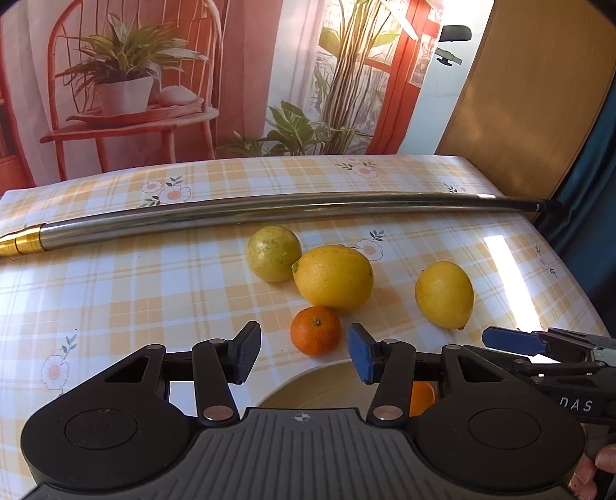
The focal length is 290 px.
Input: open gripper how much for the small orange? Report lengths in m. Leave out the unit.
Output: 0.038
Input: camera to the worktop distance pls
Report lengths in m. Leave out the unit.
Output: 0.222
Input: Length of the straight line joining the worktop at (115, 277) and the small orange at (316, 329)? Report lengths in m. Leave out the unit.
Output: 0.185
